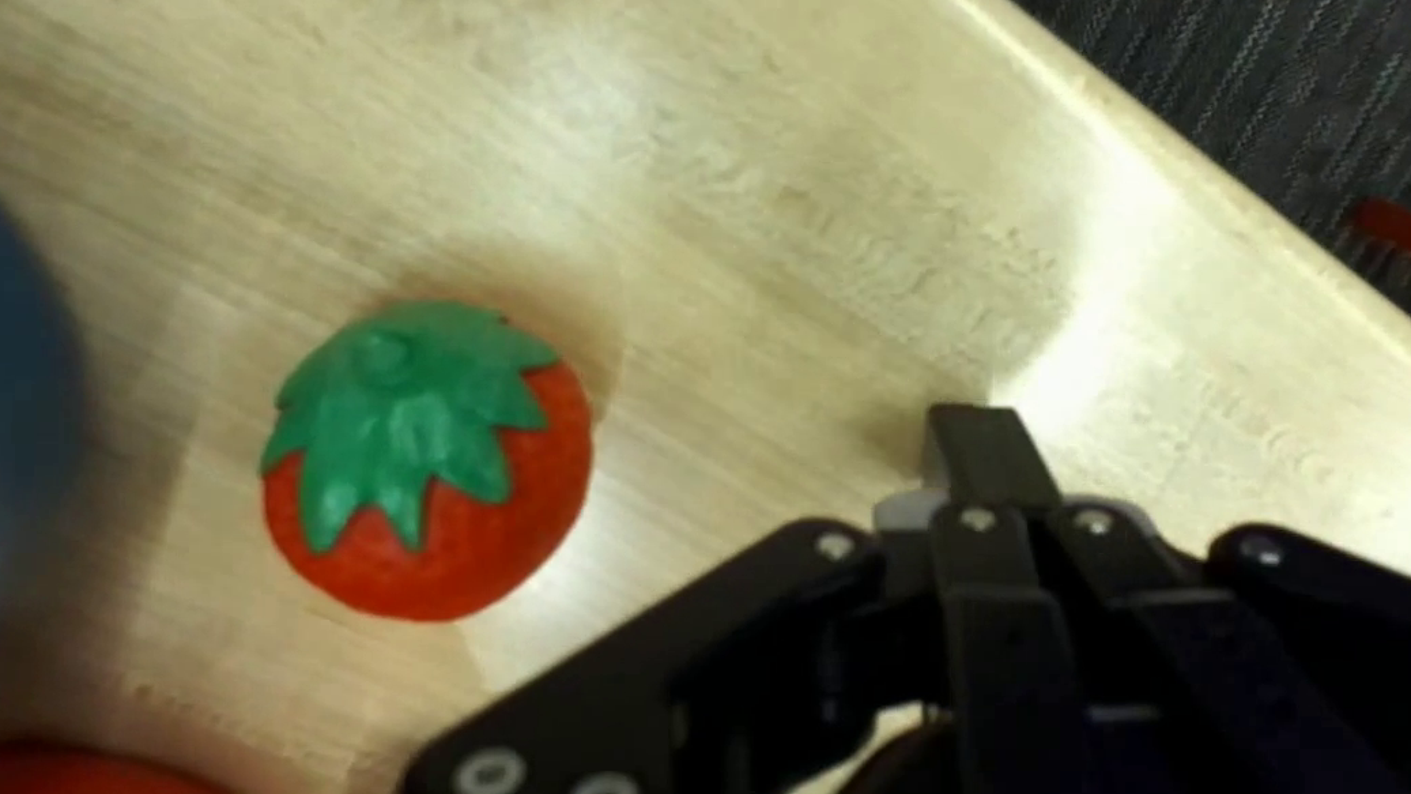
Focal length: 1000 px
I'm about to grab the strawberry toy at [426, 461]. How wide is it, in metres? Answer in JSON. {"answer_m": 0.040}
